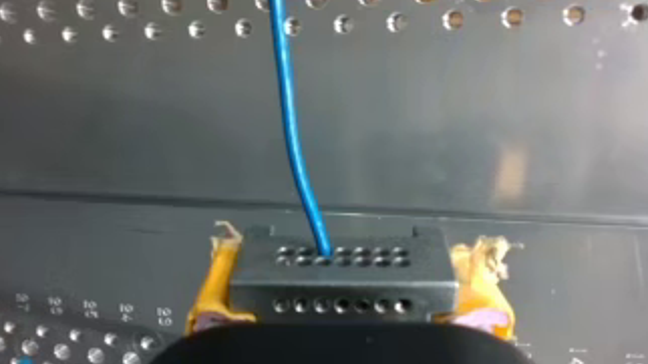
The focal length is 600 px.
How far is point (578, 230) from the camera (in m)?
0.220
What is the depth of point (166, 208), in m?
0.269
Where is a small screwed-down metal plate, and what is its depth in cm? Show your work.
Location: (385, 280)
Edge pixels: (234, 274), (453, 274)
Size in pixels = 453 - 234 = 219 px
Physical size ~ 4.0 cm
Distance = focal length * physical size / size in pixels = 600 * 4.0 / 219 = 11.0 cm
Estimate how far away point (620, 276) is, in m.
0.219
